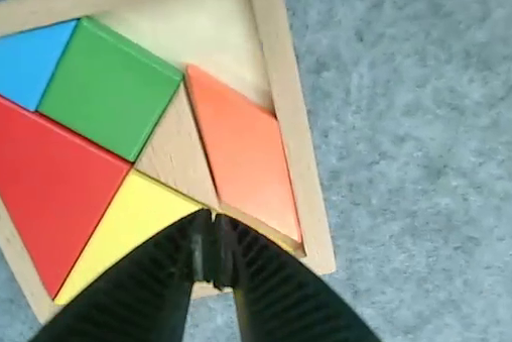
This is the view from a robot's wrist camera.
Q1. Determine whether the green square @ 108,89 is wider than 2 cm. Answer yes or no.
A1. yes

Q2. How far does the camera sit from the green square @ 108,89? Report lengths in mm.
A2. Depth: 145 mm.

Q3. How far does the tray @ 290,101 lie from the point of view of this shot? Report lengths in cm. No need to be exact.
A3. The depth is 15 cm.

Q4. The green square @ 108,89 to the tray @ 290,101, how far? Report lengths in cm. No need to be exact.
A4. Roughly 6 cm.

